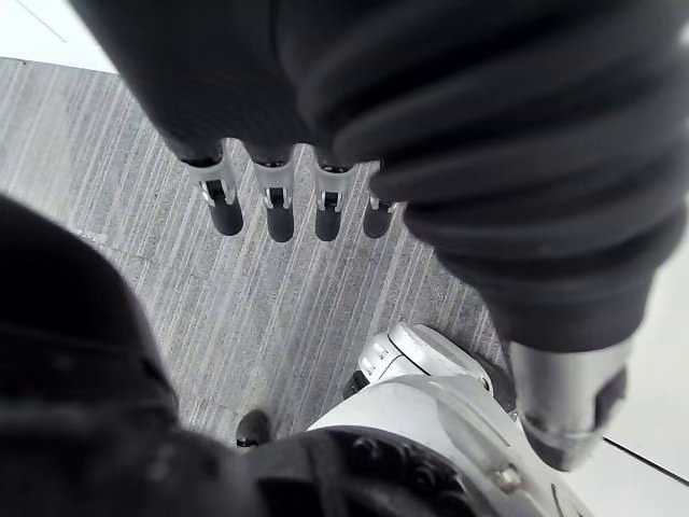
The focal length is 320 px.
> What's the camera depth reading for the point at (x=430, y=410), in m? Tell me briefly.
The point at (x=430, y=410) is at a depth of 0.108 metres.
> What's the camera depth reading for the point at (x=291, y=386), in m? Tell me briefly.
The point at (x=291, y=386) is at a depth of 0.604 metres.
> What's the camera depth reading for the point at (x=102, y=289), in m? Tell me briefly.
The point at (x=102, y=289) is at a depth of 0.073 metres.
